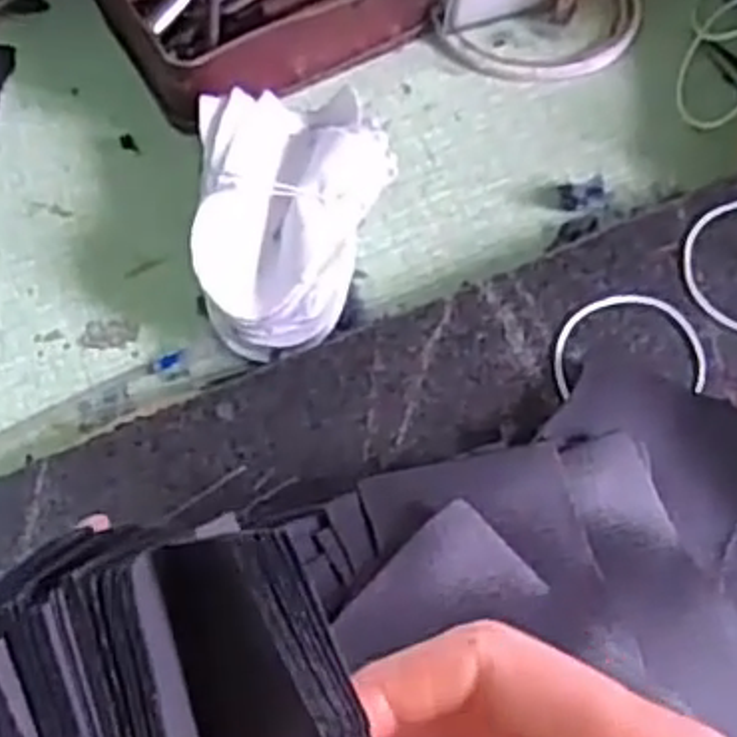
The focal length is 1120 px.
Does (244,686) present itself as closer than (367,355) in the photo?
Yes

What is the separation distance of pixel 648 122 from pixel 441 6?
4.02 inches

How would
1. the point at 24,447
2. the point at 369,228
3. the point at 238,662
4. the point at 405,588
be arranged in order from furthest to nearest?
1. the point at 369,228
2. the point at 24,447
3. the point at 405,588
4. the point at 238,662

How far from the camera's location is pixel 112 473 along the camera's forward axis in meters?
0.381

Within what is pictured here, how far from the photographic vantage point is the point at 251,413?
39.5cm

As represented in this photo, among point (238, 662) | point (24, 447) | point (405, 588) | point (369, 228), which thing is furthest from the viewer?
point (369, 228)

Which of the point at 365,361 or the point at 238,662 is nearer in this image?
the point at 238,662

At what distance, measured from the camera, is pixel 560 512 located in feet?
1.205

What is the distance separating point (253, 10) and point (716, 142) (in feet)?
0.664

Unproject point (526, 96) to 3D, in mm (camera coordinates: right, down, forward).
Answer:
(68, -118, 493)

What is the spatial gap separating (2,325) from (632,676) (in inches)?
10.18

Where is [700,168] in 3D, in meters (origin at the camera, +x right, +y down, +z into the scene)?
(0.138, -0.083, 0.480)

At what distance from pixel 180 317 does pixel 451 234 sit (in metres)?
0.116

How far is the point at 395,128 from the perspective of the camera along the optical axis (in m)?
0.480

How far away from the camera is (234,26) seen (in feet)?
1.493

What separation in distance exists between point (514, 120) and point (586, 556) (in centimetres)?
20.8

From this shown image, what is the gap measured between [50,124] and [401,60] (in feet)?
0.503

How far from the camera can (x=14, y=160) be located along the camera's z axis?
1.490ft

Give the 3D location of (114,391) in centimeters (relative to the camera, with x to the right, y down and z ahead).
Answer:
(-9.6, 0.9, 41.9)

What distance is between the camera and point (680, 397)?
40.5cm

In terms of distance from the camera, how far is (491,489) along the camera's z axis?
36.3 centimetres

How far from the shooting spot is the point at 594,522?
1.224 ft

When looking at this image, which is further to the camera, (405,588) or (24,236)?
(24,236)
